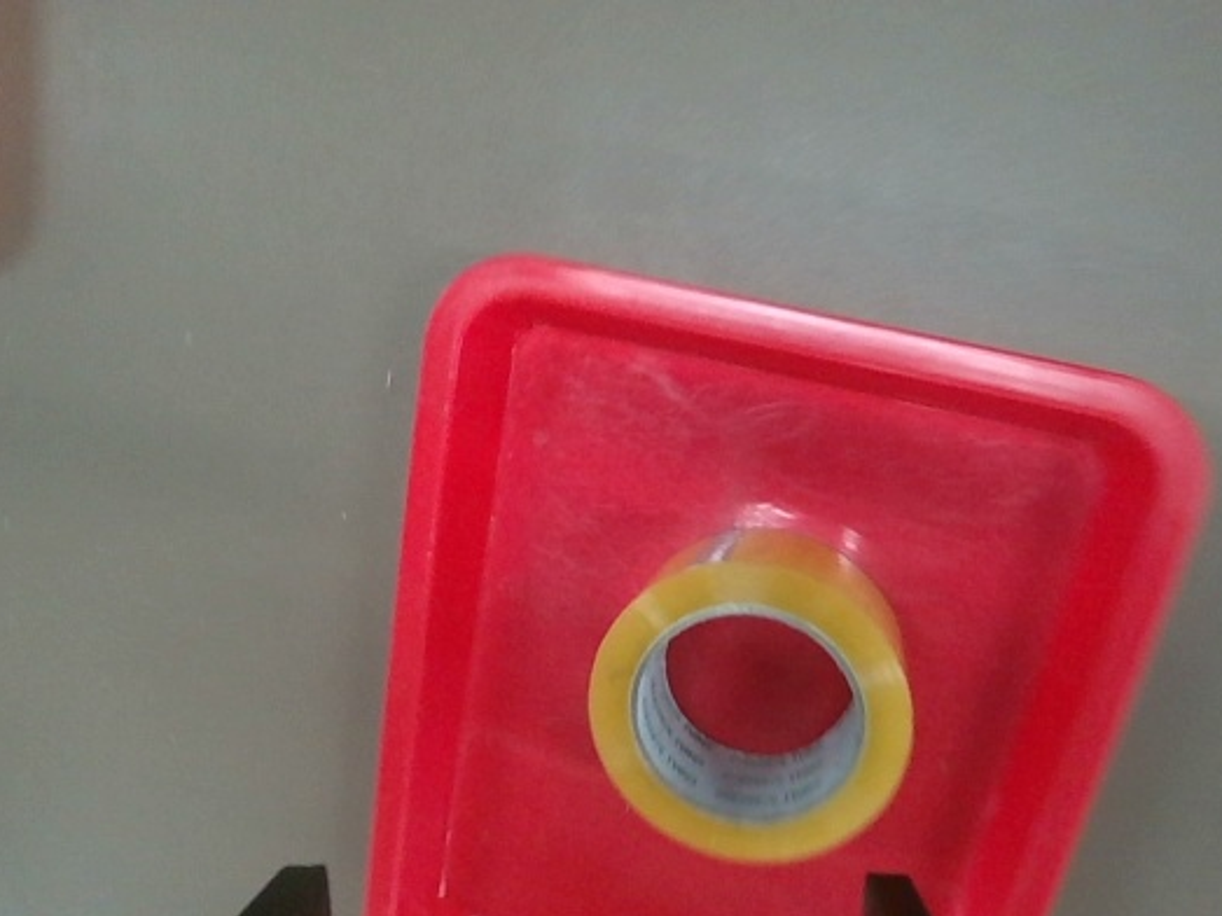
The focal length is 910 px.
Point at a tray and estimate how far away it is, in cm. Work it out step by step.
Pixel: (615, 468)
Endpoints: (393, 641), (1096, 783)
Size in pixels = sqrt((1096 - 393)**2 + (783 - 641)**2) = 717 px
True size ~ 26.3 cm
Distance = focal length * true size / size in pixels = 910 * 26.3 / 717 = 33.4 cm
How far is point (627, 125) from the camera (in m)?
0.316
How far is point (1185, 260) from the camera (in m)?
0.293
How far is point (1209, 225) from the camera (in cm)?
28.9
